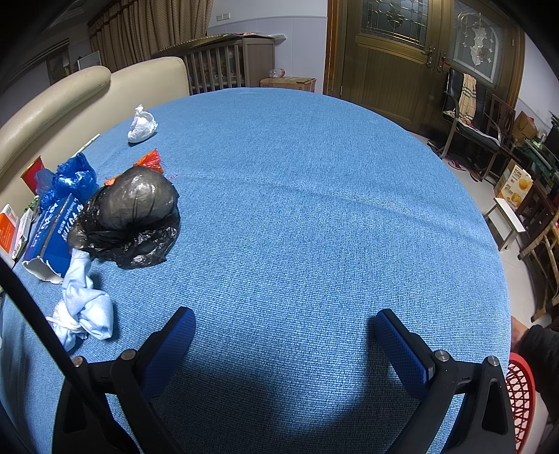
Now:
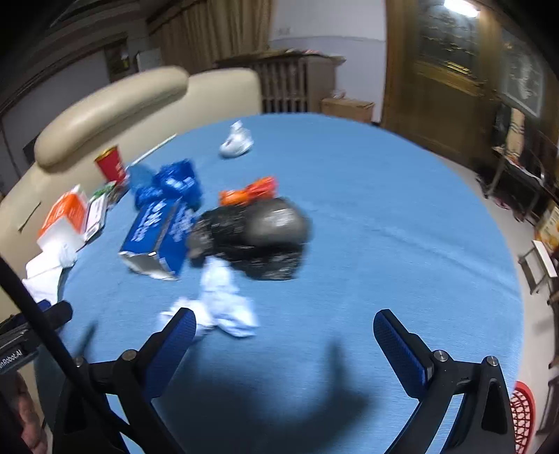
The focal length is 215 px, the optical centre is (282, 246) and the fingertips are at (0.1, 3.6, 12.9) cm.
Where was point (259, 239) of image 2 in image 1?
[113, 219]
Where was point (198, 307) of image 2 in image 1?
[63, 307]
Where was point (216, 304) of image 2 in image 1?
[69, 302]
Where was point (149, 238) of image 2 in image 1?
[40, 241]
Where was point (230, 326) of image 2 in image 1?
[90, 327]
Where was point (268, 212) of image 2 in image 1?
[121, 184]
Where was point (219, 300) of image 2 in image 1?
[70, 297]
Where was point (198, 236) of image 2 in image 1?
[76, 230]
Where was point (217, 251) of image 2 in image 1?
[89, 242]
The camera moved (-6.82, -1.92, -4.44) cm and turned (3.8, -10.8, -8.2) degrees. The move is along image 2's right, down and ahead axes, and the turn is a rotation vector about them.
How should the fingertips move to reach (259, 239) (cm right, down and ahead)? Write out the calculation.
Match in image 1: (113, 219)
Lens distortion: too large to triangulate
Depth by eye ≈ 17.4 cm
Right of the camera = (x - centre x) × depth / focal length = (259 - 282) × 17.4 / 215 = -1.9 cm
Down from the camera = (y - centre y) × depth / focal length = (239 - 246) × 17.4 / 215 = -0.6 cm
Offset = (right, down, depth) - fingertips = (-1.9, -0.6, 17.4) - (0.1, 3.6, 12.9) = (-2.0, -4.2, 4.5) cm
Is that point where the fingertips would close? no
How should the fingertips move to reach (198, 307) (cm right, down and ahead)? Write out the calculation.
Match in image 1: (63, 307)
Lens distortion: too large to triangulate
Depth by eye ≈ 14.9 cm
Right of the camera ≈ -6.3 cm
Down from the camera ≈ 4.6 cm
Offset = (right, down, depth) - fingertips = (-6.3, 4.6, 14.9) - (0.1, 3.6, 12.9) = (-6.4, 1.0, 2.0) cm
Is that point where the fingertips would close? no
